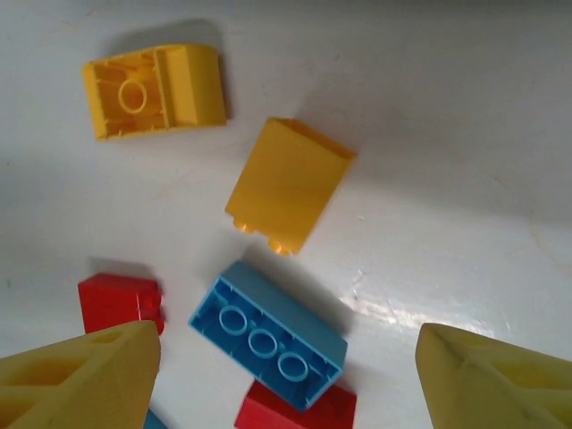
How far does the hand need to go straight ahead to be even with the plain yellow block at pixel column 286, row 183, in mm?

43

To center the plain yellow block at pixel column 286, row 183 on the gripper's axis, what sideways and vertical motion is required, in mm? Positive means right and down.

[-1, -28]

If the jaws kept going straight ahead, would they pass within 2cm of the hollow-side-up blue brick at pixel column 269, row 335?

no

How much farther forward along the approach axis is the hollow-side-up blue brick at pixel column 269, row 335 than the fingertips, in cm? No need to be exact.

4

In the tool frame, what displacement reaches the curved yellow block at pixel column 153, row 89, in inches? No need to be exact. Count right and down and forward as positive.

[-2, -2, 3]

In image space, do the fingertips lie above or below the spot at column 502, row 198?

below

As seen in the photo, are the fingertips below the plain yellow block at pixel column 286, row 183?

yes

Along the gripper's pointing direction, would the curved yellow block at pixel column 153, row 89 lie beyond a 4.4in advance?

no

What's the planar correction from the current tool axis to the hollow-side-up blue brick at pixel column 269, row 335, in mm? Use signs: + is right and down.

[-8, 39]

